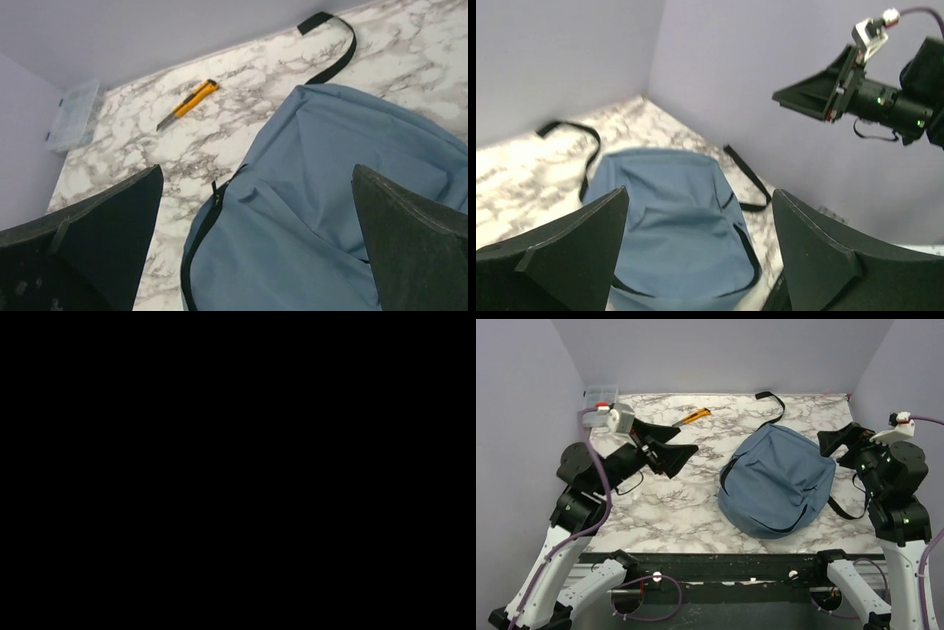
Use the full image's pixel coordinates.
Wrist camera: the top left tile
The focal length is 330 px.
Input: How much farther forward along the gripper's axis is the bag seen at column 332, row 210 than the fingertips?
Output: approx. 10.1 cm
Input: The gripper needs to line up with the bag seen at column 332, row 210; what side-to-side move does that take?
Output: right: 8.5 cm
